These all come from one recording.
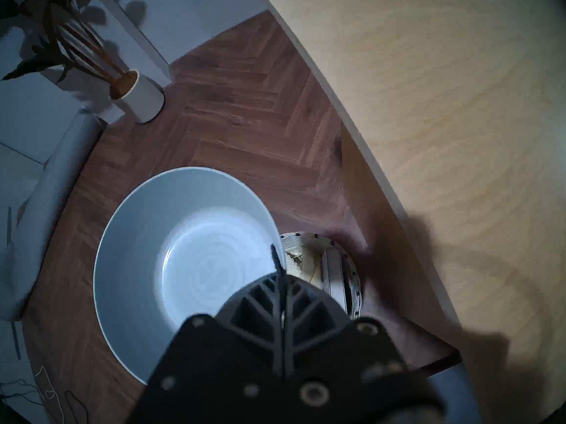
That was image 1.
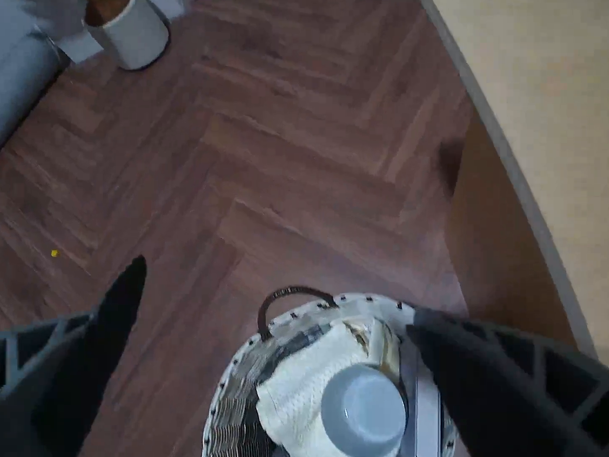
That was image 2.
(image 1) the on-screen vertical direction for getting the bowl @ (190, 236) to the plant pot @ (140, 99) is up
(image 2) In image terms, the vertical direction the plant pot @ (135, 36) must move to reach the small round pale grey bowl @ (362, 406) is down.
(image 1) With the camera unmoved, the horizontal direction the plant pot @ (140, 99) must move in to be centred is right.
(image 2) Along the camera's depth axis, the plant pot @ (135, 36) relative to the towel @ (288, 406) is farther.
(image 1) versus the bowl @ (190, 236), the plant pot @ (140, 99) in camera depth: farther
